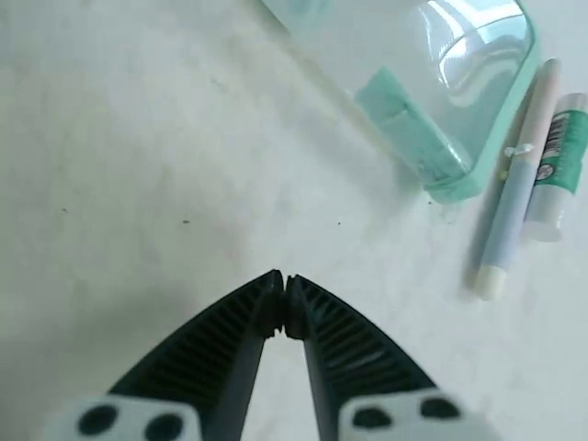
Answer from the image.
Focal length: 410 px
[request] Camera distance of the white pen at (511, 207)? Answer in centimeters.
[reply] 20 centimeters
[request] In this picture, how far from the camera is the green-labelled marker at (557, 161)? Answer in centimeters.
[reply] 21 centimeters
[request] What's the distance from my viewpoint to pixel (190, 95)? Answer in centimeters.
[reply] 15 centimeters
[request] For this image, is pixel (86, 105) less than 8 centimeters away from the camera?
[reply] No
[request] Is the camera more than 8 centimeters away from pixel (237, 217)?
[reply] Yes
